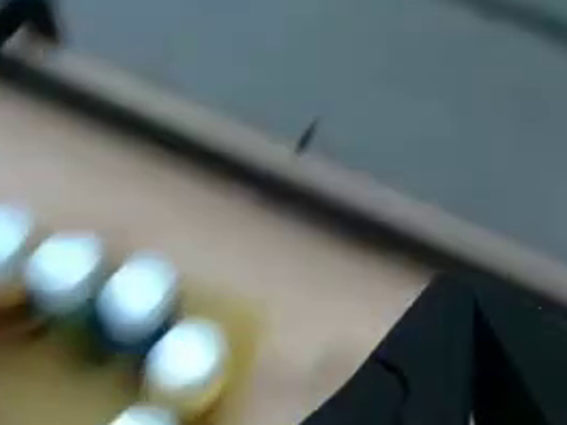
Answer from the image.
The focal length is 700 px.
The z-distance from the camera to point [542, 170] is 1581 millimetres.
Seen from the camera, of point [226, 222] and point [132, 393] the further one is point [226, 222].
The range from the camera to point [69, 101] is 500 millimetres.
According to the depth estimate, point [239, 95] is 1645 millimetres from the camera.
